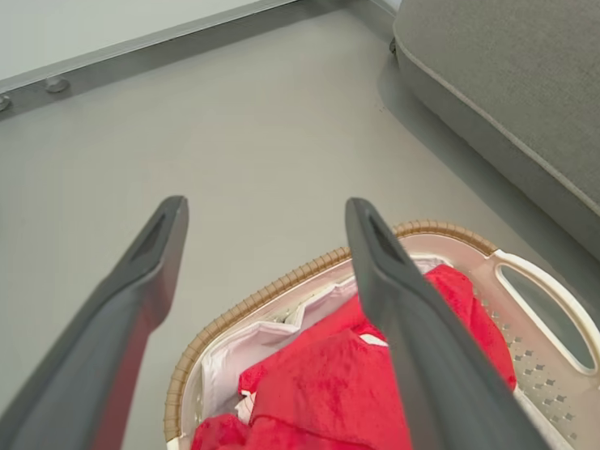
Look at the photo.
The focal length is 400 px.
<question>Guess how far the spot at pixel (x=440, y=315) is from the lens. I need it in m. Reply in plain English.</question>
<answer>About 0.079 m from the camera.</answer>
<question>Measure how far the spot at pixel (x=109, y=340) and the spot at pixel (x=440, y=315) are from each other. I need it in m. Reply in plain English.</question>
<answer>Best guess: 0.060 m.</answer>
<question>Estimate the camera's range to the spot at pixel (x=145, y=116). I need it in m. Reply in plain English.</question>
<answer>Somewhere near 0.581 m.</answer>
<question>Kindly provide the distance between the spot at pixel (x=181, y=443) and the spot at pixel (x=465, y=120). I need it in m. Reply in plain English.</question>
<answer>Best guess: 0.471 m.</answer>
<question>Of the spot at pixel (x=282, y=74) and the spot at pixel (x=181, y=443), which sits deeper in the scene? Reply in plain English.</question>
<answer>Looks like the spot at pixel (x=282, y=74).</answer>
